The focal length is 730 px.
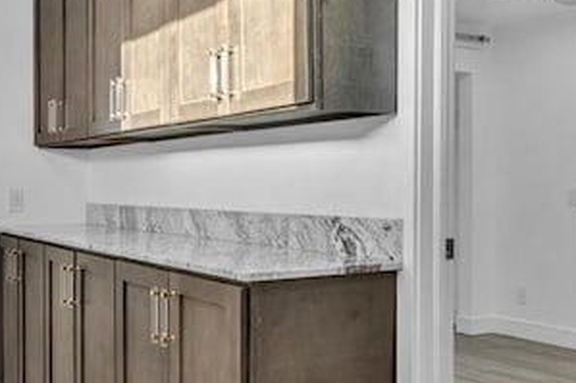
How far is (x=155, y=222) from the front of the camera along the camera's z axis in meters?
3.32

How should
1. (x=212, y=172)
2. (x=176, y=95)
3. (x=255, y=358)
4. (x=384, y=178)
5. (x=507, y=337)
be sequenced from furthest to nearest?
(x=507, y=337) > (x=212, y=172) > (x=176, y=95) > (x=384, y=178) > (x=255, y=358)

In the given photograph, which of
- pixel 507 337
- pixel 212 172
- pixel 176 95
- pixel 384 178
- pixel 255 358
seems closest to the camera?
pixel 255 358

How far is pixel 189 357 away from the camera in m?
1.91

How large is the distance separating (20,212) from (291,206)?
1792mm

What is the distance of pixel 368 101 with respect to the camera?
1999 millimetres

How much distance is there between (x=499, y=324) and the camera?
20.0ft

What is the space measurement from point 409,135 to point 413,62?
0.62ft

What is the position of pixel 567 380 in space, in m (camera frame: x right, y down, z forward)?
(1.65, 1.14, 4.66)

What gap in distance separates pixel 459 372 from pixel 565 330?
1354mm

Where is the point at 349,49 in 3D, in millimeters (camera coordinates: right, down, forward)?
(153, -368, 1964)

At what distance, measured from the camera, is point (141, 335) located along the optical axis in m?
2.14

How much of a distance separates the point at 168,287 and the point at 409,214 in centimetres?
68

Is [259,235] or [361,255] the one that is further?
[259,235]

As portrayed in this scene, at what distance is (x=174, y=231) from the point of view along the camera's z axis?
316 centimetres

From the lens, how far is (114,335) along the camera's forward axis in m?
2.29

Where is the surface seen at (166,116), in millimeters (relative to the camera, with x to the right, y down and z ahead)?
(-430, -265, 2558)

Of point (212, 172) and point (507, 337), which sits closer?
point (212, 172)

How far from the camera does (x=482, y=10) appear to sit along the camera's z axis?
5.55m

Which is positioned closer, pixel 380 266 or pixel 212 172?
pixel 380 266

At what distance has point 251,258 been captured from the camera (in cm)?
208

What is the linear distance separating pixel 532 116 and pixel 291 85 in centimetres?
436

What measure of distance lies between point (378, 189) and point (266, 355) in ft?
2.06
